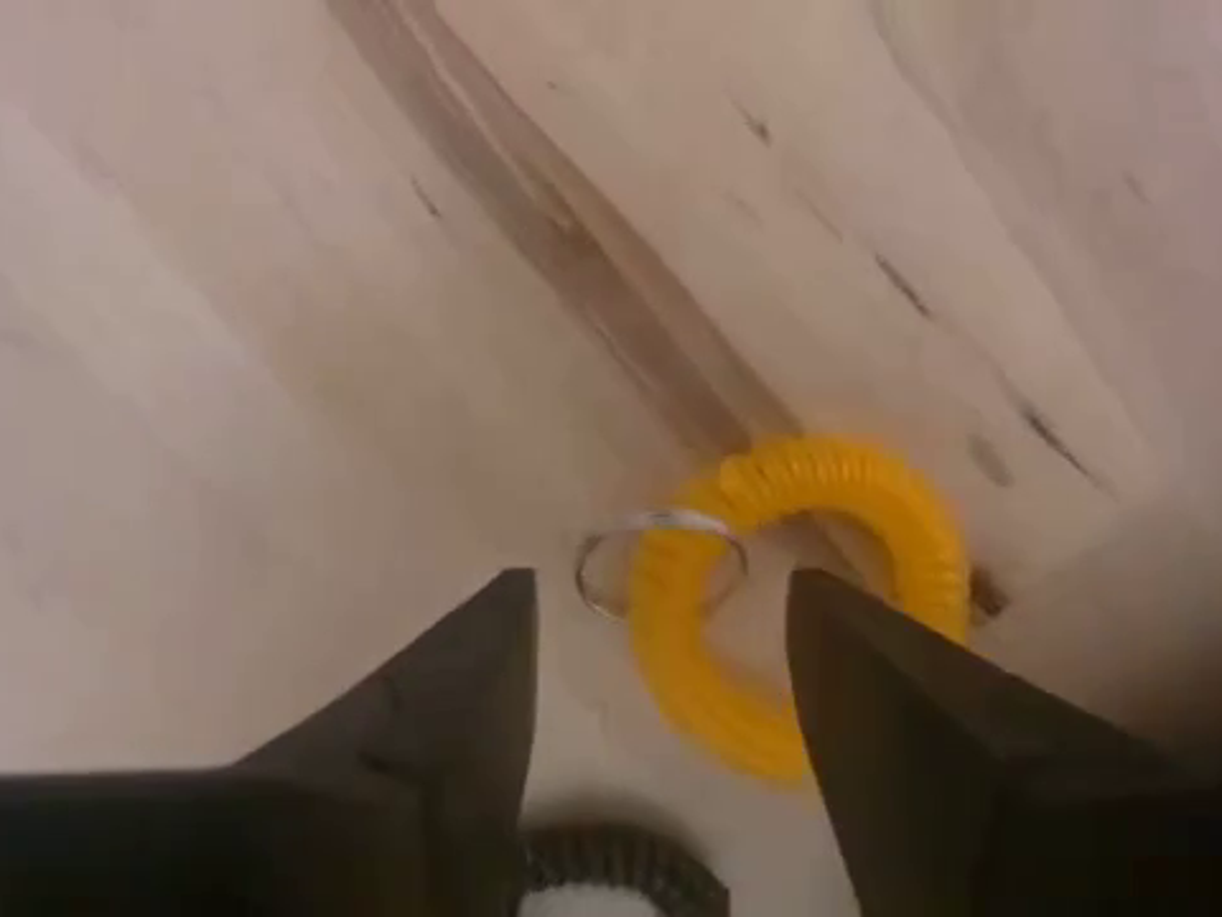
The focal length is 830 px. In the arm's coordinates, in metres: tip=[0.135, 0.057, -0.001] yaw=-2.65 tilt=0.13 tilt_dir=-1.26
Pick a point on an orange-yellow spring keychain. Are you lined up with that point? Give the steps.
Orange-yellow spring keychain: pixel (815, 472)
Spot straight below the gripper: (666, 592)
Error right in the image ≈ 0.020 m
Error up in the image ≈ 0.016 m
Image right, in the arm's axes = (cos(yaw), sin(yaw)) = (cos(-2.65), sin(-2.65)) = (-0.882, -0.472)
Image up, in the arm's axes = (-sin(yaw), cos(yaw)) = (0.472, -0.882)
Move = error right * image right + error up * image up = 0.020 * (-0.882, -0.472) + 0.016 * (0.472, -0.882) = (-0.010, -0.024) m
Target = tip + move = (0.135, 0.057) + (-0.010, -0.024) = (0.125, 0.033) m
Length of the move = sqrt((-0.010)^2 + (-0.024)^2) = 0.026 m
Lined up (within 0.02 m)? 0.026 >= 0.02, so no
